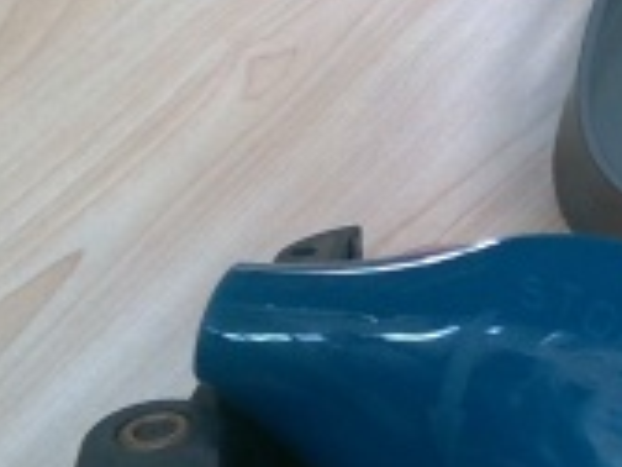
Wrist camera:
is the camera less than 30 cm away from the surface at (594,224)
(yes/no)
Yes

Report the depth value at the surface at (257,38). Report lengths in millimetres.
247

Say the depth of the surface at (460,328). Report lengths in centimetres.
7.5

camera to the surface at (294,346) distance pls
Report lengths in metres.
0.078

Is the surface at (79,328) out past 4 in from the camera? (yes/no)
Yes

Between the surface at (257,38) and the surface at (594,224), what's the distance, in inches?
4.5

